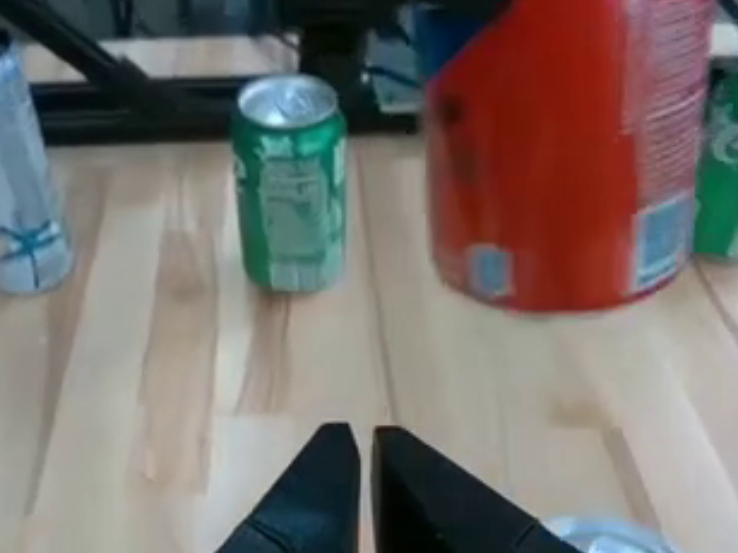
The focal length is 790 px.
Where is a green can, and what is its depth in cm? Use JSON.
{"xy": [292, 126], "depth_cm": 41.8}
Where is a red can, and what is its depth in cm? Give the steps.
Pixel: (568, 85)
Edges: (429, 109), (703, 109)
Apparent size = 703 − 429 = 274 px
Actual size ≈ 5.8 cm
Depth = focal length × actual size ÷ apparent size = 790 × 5.8 ÷ 274 = 16.7 cm
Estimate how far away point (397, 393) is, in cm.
44.2
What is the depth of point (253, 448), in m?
0.416
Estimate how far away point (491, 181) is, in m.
0.174
